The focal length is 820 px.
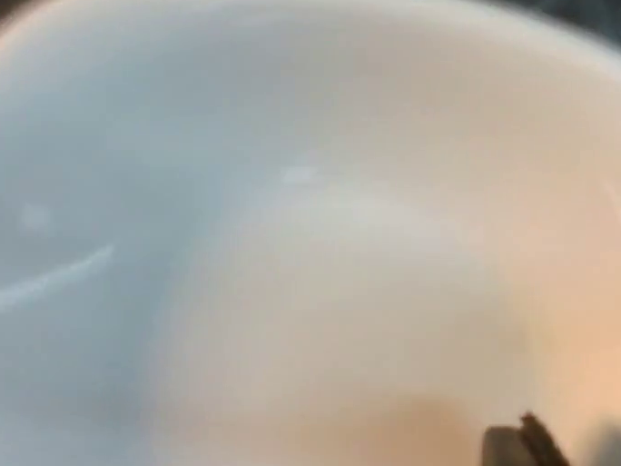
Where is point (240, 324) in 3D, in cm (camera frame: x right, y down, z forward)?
(-1.2, 1.6, 14.6)

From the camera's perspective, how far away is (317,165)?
5.42 inches

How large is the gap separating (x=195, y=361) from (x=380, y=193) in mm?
45

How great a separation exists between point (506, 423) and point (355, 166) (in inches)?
2.01

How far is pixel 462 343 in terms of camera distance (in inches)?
5.46

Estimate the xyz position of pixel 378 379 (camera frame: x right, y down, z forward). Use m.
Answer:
(0.012, 0.026, 0.142)

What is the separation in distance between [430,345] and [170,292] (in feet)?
0.154

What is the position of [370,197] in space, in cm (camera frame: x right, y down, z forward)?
(1.0, -0.6, 13.9)

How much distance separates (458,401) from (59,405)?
6.9 centimetres

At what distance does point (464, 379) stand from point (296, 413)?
0.030 metres

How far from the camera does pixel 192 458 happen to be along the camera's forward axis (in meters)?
0.148

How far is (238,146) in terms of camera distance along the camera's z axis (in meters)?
0.136

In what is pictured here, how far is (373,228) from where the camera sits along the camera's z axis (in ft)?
0.458

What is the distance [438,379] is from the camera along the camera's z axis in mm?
140

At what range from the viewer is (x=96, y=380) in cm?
14.7

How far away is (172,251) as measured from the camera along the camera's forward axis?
0.478 feet

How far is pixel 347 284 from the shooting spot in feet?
0.464

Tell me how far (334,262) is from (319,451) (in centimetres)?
3.4
